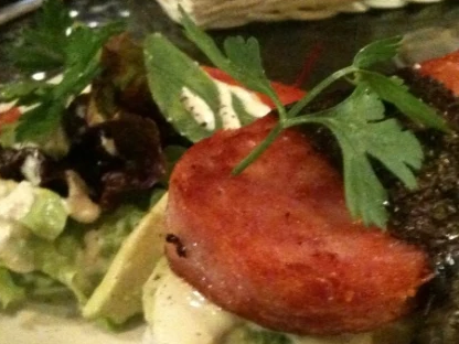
### Given the green avocado at x=130, y=270 and the green herb garnish at x=340, y=119, return the one farther from the camera.
That's the green avocado.

### What's the depth of the sliced red tomato at x=278, y=87 in this frame?
About 13.0 inches.

